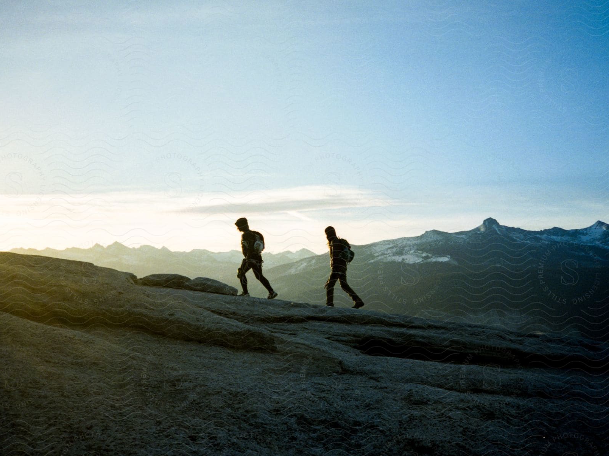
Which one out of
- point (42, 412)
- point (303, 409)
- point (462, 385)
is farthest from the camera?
point (462, 385)

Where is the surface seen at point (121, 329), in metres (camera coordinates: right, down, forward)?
(-5.08, 2.83, 12.33)

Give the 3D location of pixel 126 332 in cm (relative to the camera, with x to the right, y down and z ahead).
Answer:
(-490, 288, 1219)

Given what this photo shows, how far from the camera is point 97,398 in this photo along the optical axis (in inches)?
336

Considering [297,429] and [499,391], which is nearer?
[297,429]

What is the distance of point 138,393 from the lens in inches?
356

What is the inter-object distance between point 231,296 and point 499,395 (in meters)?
10.2

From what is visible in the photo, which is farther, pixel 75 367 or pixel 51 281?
pixel 51 281

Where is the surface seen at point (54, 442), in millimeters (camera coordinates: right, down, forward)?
(-4122, 3554, 7272)

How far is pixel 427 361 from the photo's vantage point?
1410cm

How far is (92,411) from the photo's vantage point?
811 centimetres

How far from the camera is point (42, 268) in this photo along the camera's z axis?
14.3 m

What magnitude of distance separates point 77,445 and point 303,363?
18.9 ft

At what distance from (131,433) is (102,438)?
0.48 metres

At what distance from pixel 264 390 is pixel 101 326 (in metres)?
5.36

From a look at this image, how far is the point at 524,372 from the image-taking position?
13.7m

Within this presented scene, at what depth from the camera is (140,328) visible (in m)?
12.5

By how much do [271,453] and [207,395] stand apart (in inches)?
78.6

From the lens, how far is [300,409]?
9250 millimetres

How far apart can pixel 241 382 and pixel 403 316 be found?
9211mm

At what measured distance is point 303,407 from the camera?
934 centimetres

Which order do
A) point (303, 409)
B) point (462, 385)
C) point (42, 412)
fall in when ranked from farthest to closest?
point (462, 385) → point (303, 409) → point (42, 412)

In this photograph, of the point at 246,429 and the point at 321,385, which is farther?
the point at 321,385
